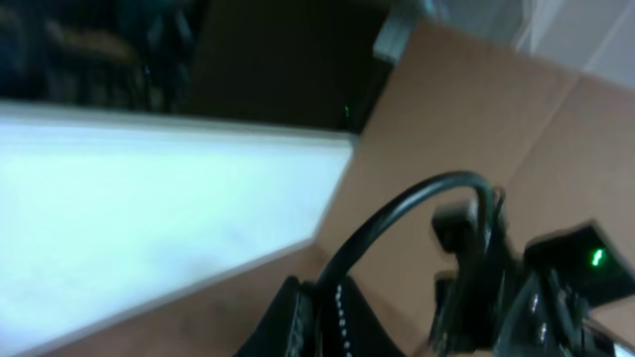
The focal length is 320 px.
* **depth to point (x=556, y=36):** 2.845 m
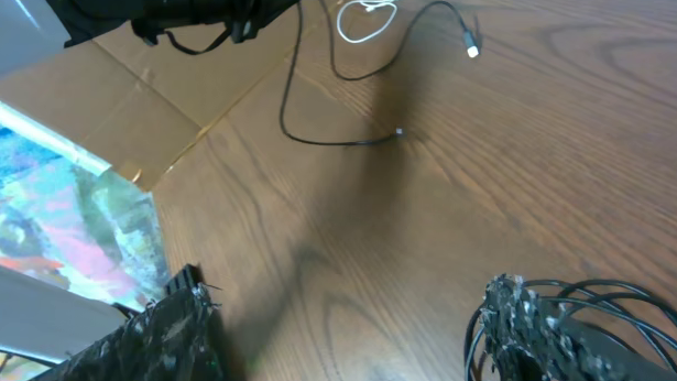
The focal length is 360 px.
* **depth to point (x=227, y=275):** 0.575 m
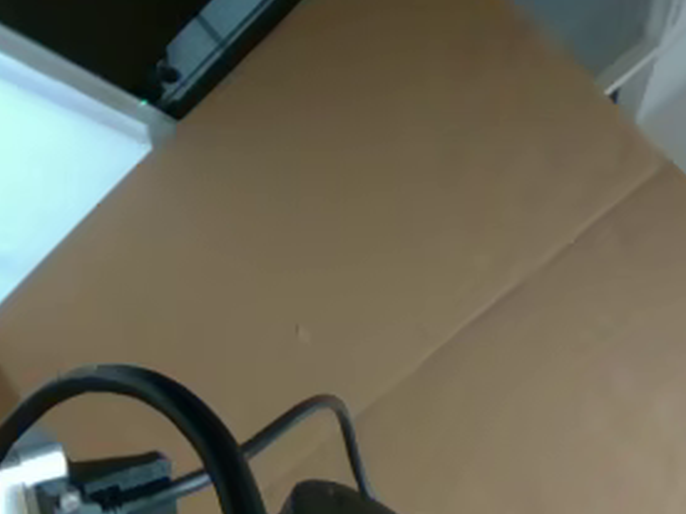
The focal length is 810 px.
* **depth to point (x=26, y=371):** 1.030 m
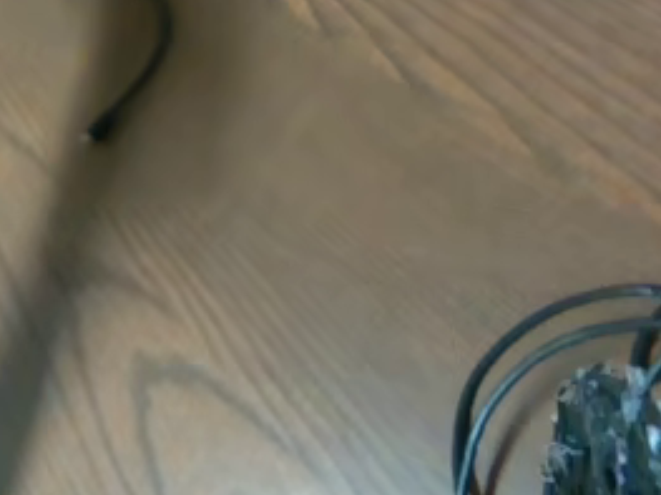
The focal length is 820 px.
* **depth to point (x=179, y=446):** 0.426 m
